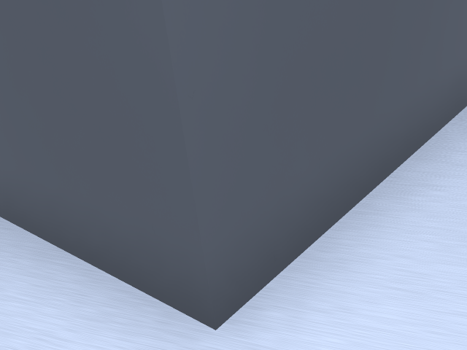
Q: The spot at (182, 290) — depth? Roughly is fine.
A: 9 inches
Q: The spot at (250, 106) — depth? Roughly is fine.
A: 8 inches
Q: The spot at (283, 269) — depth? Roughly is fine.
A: 10 inches
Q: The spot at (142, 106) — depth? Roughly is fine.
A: 8 inches
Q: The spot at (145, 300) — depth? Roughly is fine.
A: 10 inches
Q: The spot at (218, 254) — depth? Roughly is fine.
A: 8 inches
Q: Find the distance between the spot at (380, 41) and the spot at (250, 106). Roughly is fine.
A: 4 inches
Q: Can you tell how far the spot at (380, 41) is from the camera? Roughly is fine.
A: 11 inches
